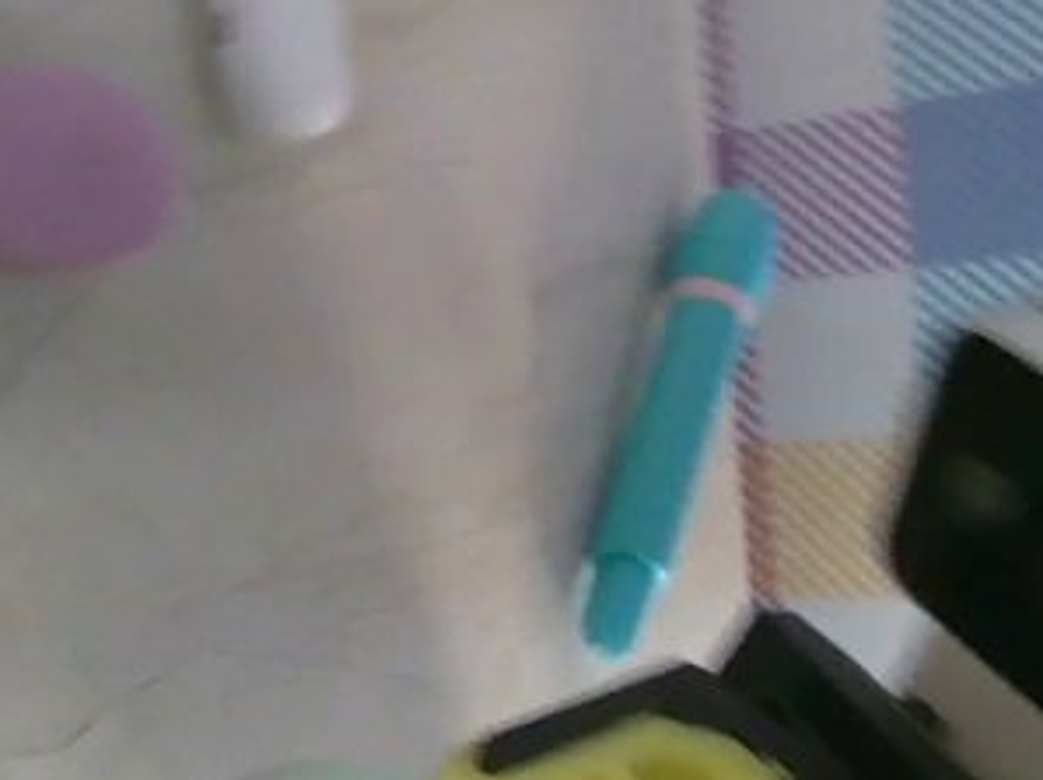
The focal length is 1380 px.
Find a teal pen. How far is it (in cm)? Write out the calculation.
Location: (670, 417)
Edges: (629, 409), (712, 436)
Size in the image = sqrt((712 - 629)^2 + (436 - 409)^2) = 87 px
Actual size: about 3.6 cm
Depth = focal length * actual size / size in the image = 1380 * 3.6 / 87 = 57.1 cm
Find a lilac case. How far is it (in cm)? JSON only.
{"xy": [33, 166], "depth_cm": 28.3}
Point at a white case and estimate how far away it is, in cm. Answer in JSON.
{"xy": [274, 29], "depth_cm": 37.0}
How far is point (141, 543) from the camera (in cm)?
33.7
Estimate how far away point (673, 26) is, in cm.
67.1
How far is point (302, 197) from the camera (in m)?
0.41
